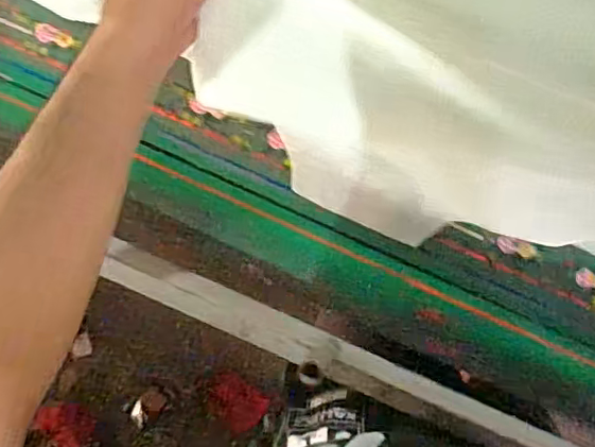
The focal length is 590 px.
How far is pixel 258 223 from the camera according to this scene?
0.582 metres

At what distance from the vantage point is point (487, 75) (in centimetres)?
42.6

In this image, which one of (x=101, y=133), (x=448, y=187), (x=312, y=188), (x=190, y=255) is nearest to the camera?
(x=101, y=133)

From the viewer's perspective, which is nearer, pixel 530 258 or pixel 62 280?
pixel 62 280

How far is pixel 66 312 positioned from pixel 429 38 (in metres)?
0.308

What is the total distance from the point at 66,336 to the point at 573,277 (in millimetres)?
396

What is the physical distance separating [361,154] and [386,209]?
57 mm

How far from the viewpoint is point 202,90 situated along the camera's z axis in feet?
1.573

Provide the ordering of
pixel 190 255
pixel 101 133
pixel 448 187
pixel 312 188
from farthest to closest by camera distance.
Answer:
pixel 190 255
pixel 312 188
pixel 448 187
pixel 101 133

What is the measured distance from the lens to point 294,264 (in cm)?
58.5

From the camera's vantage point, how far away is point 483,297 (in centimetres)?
52.5

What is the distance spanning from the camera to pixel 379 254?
0.549 meters

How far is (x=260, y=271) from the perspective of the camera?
0.595m

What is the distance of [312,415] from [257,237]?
0.587 ft

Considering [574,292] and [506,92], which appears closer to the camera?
[506,92]

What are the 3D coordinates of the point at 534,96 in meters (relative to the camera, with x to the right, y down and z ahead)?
(0.180, -0.097, 0.421)

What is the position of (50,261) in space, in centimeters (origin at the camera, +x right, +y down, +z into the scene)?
(-14.7, 2.3, 41.1)

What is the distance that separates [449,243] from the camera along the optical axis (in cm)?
52.1

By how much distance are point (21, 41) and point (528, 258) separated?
49.7 cm

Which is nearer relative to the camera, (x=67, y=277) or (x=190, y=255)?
(x=67, y=277)

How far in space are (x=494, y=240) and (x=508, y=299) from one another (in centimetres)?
5.9

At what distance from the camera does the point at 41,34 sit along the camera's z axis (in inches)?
23.08

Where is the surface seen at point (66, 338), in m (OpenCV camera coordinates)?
(-0.144, 0.074, 0.431)
